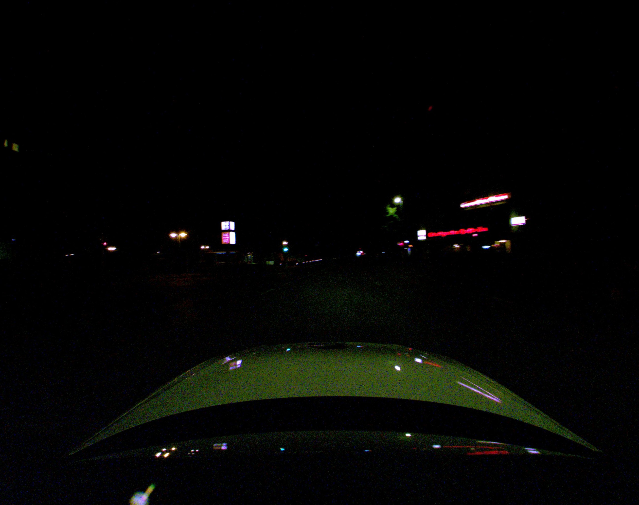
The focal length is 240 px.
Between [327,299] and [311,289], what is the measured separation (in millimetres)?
2648

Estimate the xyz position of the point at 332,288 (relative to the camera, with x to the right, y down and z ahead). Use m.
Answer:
(0.40, 1.70, 10.97)

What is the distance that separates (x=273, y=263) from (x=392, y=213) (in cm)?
2208

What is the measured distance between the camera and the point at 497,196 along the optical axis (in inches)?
997

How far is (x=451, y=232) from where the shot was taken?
29.8 meters

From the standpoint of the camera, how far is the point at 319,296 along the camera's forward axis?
29.0 ft

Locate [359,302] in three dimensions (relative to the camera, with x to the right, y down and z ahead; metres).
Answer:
(1.13, 1.62, 7.68)

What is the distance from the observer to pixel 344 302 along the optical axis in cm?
755

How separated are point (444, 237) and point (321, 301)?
90.4 ft

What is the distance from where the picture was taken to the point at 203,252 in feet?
150

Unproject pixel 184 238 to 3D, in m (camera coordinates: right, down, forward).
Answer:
(-13.76, -1.27, 23.64)

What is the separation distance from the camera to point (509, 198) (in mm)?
24516

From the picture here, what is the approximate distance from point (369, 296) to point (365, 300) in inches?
35.8

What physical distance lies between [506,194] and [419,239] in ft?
51.7

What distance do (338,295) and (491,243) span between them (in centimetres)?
2721

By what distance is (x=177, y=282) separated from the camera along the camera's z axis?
52.5 ft

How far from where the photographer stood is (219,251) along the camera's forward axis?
4652 centimetres

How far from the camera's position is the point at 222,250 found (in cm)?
4660
